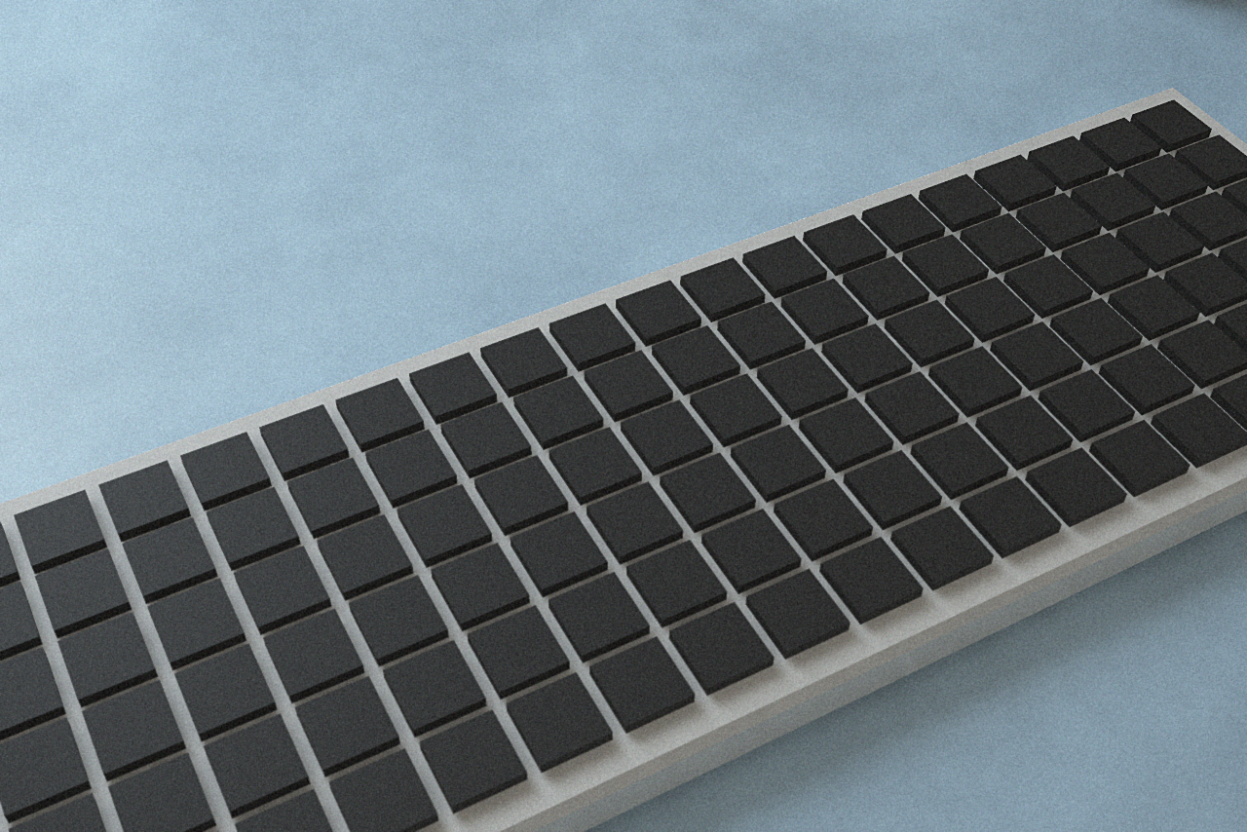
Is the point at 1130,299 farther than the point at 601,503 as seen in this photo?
Yes

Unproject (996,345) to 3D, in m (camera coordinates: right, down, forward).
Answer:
(0.093, -0.018, 0.383)

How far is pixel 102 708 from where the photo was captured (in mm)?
308

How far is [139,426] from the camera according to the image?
38.3cm

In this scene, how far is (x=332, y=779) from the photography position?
0.30 meters

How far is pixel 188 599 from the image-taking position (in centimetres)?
32.7

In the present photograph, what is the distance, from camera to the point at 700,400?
36.8cm

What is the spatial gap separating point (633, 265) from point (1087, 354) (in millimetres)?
124

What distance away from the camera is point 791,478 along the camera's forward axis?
1.155 feet

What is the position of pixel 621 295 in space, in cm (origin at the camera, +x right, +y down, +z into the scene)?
(-0.1, -3.1, 39.7)

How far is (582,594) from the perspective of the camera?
12.96 inches

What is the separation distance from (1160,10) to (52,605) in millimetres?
399

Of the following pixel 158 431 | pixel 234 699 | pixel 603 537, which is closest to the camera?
pixel 234 699

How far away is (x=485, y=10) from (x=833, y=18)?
0.12 meters

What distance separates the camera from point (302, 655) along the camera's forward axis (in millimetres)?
318

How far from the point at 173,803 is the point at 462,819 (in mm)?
55

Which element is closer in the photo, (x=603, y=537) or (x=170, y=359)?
(x=603, y=537)
